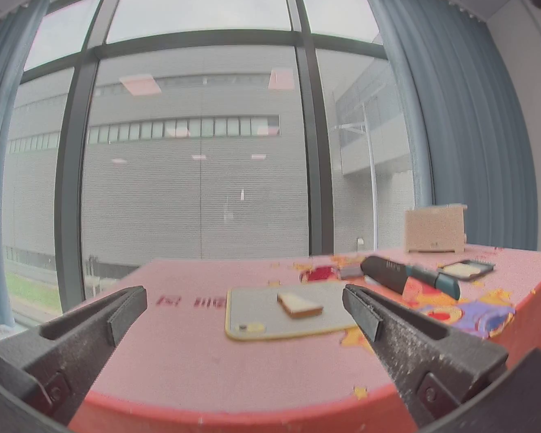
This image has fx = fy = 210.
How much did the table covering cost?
Can't tell from the photo.
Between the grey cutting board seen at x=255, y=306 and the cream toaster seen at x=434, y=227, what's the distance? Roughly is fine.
Around 691 mm.
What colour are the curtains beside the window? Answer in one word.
Blue
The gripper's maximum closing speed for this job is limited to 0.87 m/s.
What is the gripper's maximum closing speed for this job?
The maximum closing speed is 0.87 m/s.
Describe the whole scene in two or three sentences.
A gripper with two dark jaws faces a pink table with colourful cartoon patterns, set in front of large windows. On the table are a pale board with a slice of bread-like food on it, a dark and teal cylindrical object, and a cream toaster-like box. Outside the windows is a large grey building.
